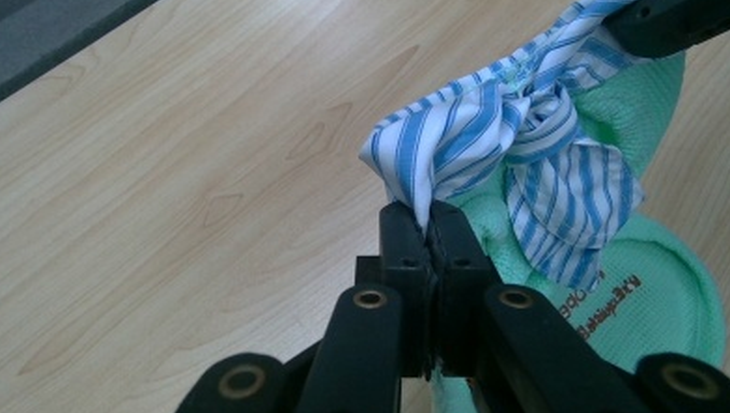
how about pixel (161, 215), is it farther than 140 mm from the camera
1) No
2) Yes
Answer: 2
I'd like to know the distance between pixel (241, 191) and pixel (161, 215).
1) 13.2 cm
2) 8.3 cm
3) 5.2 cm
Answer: 3
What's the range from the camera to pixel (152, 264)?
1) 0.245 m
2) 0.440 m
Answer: 1
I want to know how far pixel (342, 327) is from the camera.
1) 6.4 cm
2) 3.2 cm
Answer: 1
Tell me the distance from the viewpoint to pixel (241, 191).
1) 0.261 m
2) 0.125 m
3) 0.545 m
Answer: 1
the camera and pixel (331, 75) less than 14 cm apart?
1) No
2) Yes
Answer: 1
